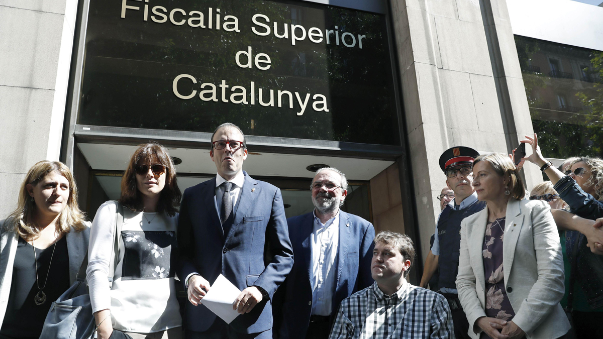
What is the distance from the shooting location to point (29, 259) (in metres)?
3.06

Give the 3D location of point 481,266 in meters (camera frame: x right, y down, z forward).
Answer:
(1.34, 0.72, 3.19)

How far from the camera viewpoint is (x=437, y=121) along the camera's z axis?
674cm

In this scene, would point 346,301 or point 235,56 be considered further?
point 235,56

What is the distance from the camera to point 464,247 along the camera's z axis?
3471 millimetres

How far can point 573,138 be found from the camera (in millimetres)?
7777

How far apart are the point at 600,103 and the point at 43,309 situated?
9.35 metres

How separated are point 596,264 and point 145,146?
11.7 ft

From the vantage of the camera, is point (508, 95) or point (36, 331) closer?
point (36, 331)

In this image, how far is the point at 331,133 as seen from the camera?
6.73m

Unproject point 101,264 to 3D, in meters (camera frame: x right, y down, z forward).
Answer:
(-1.31, 0.62, 2.82)

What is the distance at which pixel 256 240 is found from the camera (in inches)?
123

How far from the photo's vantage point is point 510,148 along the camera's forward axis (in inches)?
279

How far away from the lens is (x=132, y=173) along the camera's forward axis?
3.22 metres

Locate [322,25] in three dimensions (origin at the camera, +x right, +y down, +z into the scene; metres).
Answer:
(0.36, -2.46, 7.30)

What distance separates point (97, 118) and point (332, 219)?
374 centimetres

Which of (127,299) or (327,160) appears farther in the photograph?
(327,160)

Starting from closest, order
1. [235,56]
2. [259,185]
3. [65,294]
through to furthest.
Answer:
1. [65,294]
2. [259,185]
3. [235,56]

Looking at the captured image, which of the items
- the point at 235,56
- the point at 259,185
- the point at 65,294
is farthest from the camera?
the point at 235,56

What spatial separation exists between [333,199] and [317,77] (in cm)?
359

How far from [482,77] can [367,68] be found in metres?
1.97

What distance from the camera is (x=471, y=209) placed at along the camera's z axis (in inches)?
156

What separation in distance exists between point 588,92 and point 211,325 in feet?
27.6
